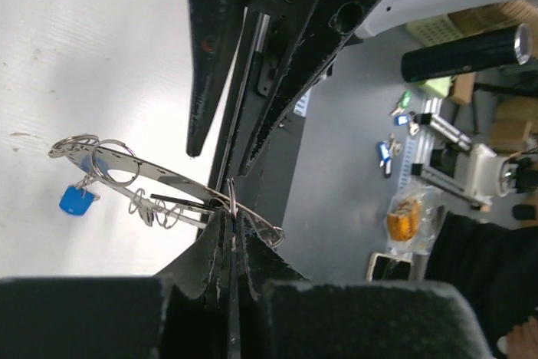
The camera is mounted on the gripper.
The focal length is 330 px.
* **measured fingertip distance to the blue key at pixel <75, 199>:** 27.8 centimetres.
